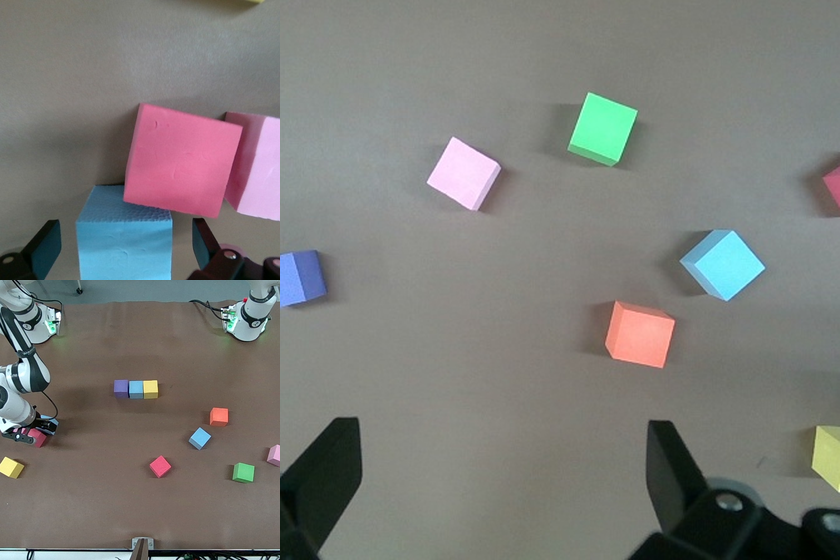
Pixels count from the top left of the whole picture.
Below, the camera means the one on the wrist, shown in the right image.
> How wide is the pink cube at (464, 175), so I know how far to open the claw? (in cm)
Approx. 6.7 cm.
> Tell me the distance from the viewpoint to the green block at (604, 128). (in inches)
Approx. 21.8 in.
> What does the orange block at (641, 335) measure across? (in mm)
Approx. 77 mm.
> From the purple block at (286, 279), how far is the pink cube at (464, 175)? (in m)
Approx. 0.245 m.
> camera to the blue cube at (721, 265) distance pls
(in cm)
Approx. 56.5 cm.
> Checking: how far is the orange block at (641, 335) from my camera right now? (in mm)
Approx. 574 mm.
